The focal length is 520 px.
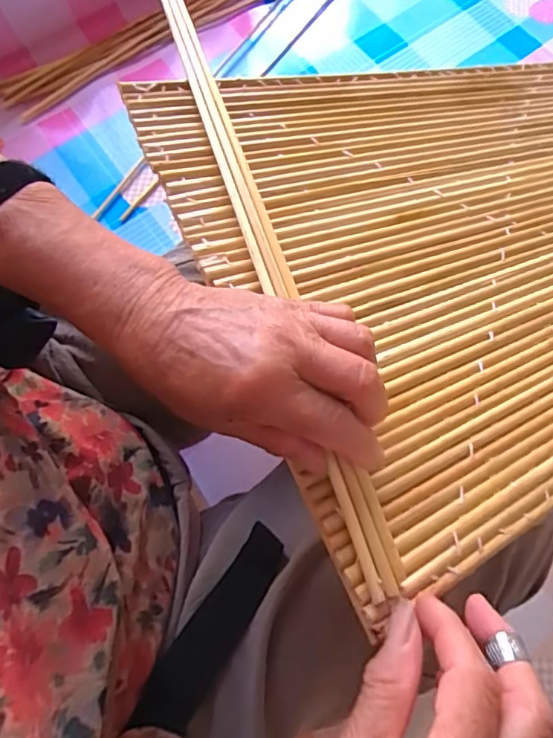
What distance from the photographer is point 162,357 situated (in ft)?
0.830

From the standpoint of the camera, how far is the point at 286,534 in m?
0.362

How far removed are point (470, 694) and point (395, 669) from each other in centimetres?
2.9

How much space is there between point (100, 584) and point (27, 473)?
0.219 ft

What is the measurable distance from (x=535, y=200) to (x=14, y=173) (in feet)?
1.223

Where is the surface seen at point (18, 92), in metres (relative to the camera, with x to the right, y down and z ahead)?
(-0.416, -0.458, 0.804)

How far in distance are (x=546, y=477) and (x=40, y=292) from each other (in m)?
0.293

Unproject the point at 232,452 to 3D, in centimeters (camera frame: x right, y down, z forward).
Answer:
(-5.1, 8.9, 72.8)

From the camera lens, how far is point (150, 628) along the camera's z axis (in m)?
0.352

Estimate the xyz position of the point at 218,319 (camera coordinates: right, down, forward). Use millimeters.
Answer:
(-26, -29, 254)

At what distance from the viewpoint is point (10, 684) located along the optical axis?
0.253 metres

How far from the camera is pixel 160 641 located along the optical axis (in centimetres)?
35.4

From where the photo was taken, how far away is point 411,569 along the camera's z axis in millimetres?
277

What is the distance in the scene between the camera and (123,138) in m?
0.797

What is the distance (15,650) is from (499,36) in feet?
3.242

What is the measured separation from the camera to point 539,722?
0.735 feet

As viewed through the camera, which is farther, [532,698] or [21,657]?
[21,657]

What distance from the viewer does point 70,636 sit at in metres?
0.287

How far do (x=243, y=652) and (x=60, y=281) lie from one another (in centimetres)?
23.4
